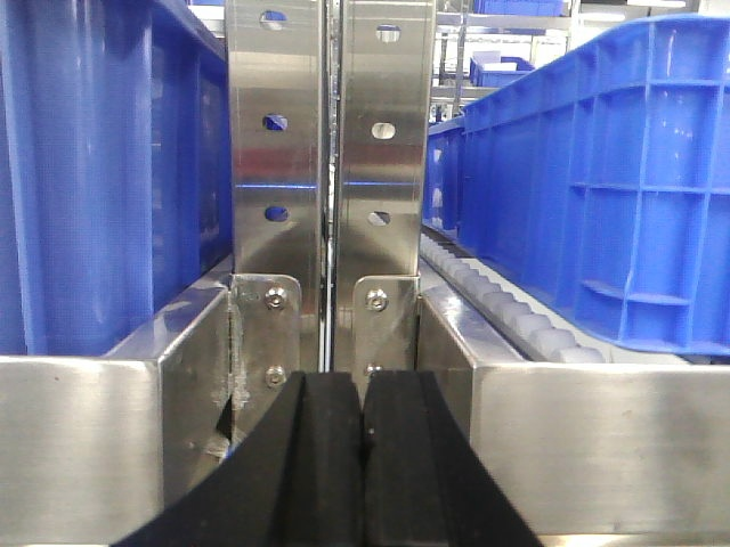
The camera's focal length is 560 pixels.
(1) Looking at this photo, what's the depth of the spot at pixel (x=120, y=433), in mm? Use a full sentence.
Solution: The range from the camera to the spot at pixel (x=120, y=433) is 198 millimetres.
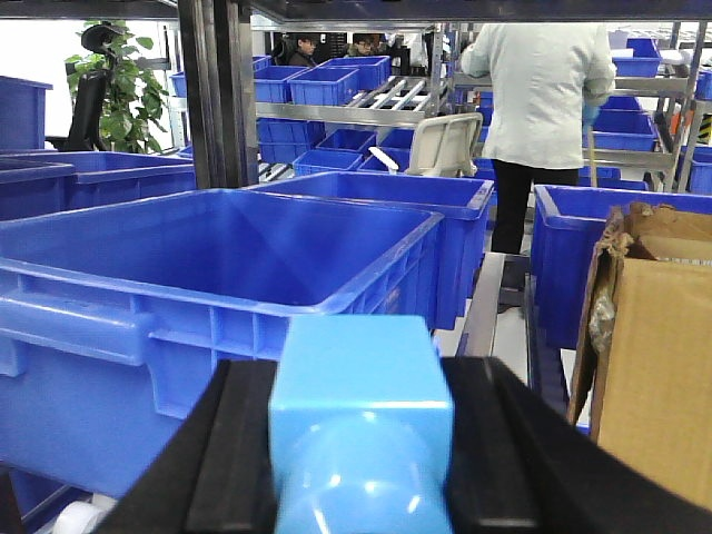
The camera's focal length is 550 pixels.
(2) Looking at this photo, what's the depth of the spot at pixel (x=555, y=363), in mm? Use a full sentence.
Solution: The range from the camera to the spot at pixel (x=555, y=363) is 674 millimetres.
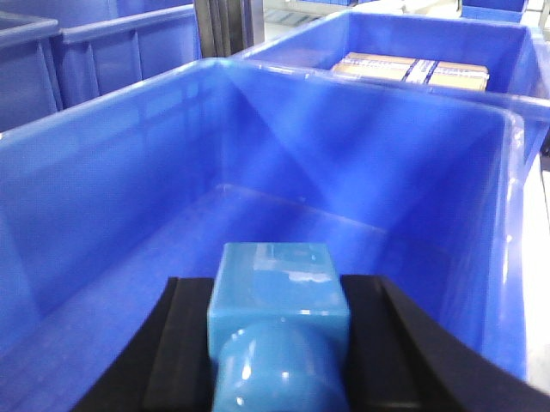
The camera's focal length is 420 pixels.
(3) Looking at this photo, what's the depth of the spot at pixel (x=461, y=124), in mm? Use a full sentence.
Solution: The range from the camera to the spot at pixel (x=461, y=124) is 393 millimetres.
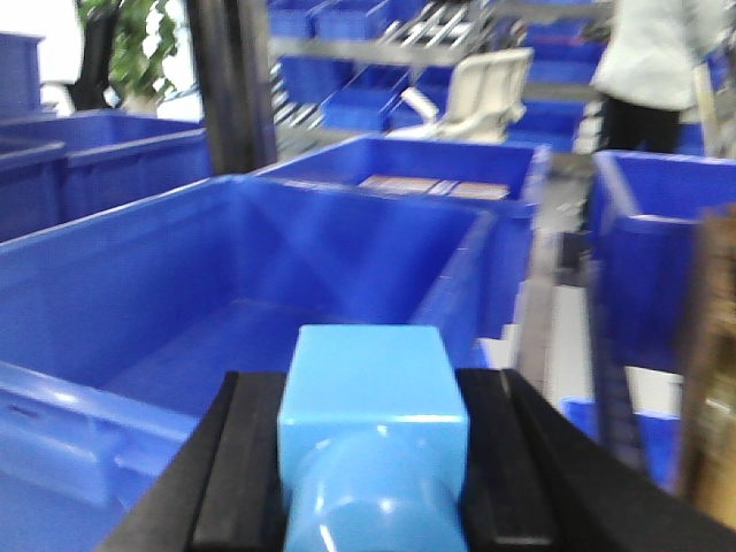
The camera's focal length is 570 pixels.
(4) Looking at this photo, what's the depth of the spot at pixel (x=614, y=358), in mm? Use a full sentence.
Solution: The range from the camera to the spot at pixel (x=614, y=358) is 644 millimetres.
